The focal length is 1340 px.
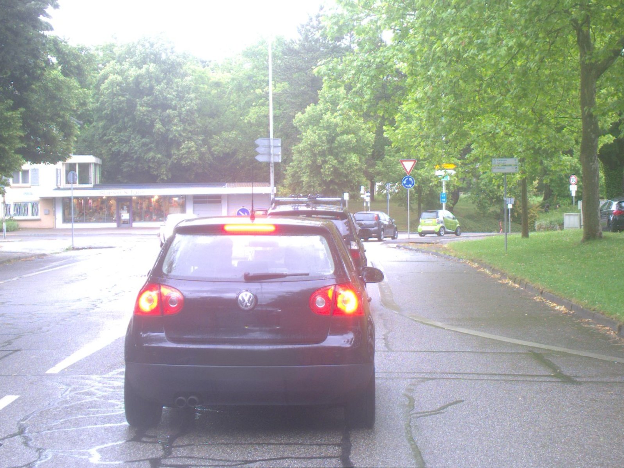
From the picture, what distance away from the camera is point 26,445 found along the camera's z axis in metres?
8.70

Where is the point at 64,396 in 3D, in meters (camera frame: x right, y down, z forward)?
(-2.02, 1.32, 10.94)

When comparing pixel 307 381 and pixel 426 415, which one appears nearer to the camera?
pixel 307 381

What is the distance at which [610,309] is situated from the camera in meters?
19.3

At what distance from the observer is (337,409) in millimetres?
8628

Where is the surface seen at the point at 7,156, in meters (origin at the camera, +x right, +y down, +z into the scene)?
(-10.83, -2.73, 47.55)

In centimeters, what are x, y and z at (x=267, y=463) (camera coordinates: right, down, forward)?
(-27, 139, 817)

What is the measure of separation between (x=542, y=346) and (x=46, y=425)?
25.0ft

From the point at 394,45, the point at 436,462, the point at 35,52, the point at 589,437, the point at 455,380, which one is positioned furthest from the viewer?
the point at 394,45

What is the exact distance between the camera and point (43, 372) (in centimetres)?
1240

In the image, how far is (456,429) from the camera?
938 centimetres

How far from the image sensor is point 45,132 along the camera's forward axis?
2046 inches

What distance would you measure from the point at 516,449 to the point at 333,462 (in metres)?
1.30

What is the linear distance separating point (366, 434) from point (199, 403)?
1.13 meters

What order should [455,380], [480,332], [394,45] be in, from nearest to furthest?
[455,380]
[480,332]
[394,45]

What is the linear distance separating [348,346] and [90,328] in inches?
351

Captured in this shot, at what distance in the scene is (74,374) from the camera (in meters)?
12.5

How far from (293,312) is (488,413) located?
2299mm

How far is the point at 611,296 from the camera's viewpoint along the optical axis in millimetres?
20396

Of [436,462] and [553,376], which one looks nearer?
[436,462]

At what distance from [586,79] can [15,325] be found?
1237 inches

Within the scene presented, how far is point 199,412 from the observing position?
8577 millimetres

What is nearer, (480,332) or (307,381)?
(307,381)
